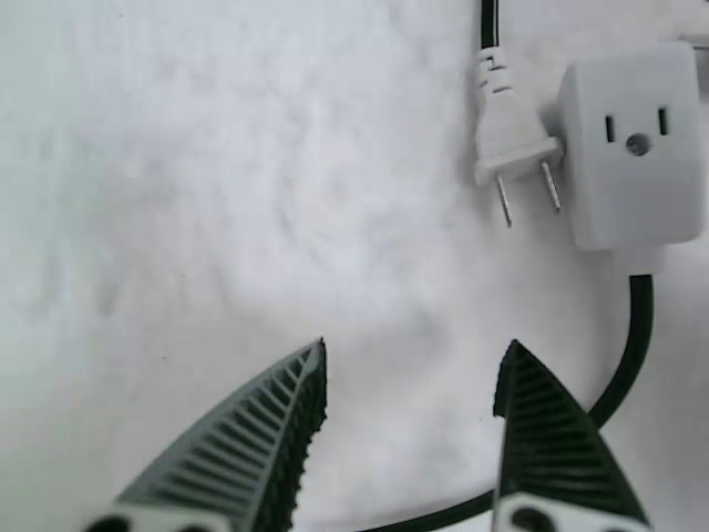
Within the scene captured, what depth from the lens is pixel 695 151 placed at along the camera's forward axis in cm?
11.1

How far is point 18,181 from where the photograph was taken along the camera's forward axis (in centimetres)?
16.0

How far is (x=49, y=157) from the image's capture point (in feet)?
0.52

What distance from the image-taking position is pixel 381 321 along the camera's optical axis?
0.14 meters

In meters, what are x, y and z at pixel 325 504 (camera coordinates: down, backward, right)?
(0.070, -0.144, -0.005)

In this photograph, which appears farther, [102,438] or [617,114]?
[102,438]

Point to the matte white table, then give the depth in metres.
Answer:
(201,166), 0.149 metres

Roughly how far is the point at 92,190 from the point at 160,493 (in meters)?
0.11

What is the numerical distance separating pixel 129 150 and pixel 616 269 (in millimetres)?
141

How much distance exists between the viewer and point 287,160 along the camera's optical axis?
14.5 cm

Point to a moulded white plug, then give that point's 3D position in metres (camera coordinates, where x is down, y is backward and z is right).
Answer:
(512, 133), at (-0.033, -0.134, 0.045)

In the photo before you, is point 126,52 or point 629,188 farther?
point 126,52

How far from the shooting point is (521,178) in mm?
134

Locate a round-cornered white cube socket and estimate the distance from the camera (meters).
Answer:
(634,145), 0.114 meters

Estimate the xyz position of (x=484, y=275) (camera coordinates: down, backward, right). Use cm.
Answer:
(0.4, -13.6, 3.8)

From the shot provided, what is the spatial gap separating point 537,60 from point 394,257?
0.06 meters

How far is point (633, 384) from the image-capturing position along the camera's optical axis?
12.9 cm

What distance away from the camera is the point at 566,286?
0.435ft

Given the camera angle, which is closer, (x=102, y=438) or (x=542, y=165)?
(x=542, y=165)
